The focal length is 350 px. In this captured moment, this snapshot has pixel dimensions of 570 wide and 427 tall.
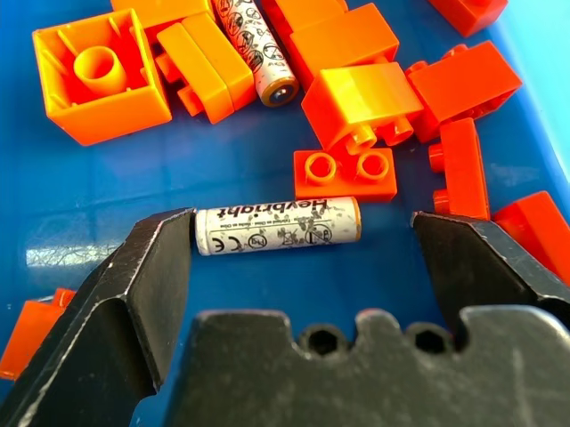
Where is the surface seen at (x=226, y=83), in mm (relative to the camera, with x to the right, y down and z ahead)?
(-16, -39, 106)

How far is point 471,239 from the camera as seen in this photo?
75mm

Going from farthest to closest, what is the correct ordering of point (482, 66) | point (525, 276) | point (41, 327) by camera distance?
point (482, 66) → point (41, 327) → point (525, 276)

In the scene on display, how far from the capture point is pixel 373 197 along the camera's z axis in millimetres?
107

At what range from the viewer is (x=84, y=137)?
10.9 centimetres

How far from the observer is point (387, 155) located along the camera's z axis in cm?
10.4

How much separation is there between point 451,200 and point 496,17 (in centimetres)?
7.6

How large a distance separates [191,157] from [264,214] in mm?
35

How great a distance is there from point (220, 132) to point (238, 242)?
4.0 centimetres

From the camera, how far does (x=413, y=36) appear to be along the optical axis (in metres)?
0.124

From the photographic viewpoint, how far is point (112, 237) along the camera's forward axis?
10.8 cm

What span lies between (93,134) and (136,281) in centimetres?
6.8

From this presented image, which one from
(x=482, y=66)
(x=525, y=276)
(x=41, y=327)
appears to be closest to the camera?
(x=525, y=276)

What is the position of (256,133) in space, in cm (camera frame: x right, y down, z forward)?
(-0.8, -2.6, 11.6)

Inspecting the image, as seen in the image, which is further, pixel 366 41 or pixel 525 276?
pixel 366 41

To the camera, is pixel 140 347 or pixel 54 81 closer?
pixel 140 347

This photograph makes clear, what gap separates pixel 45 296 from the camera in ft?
0.337

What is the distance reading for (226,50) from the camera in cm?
10.9

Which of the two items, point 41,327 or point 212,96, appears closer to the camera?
point 41,327

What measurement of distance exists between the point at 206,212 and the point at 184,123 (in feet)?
0.116

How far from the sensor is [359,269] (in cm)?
10.6

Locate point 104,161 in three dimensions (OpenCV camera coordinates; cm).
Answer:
(-5.7, -1.7, 11.3)
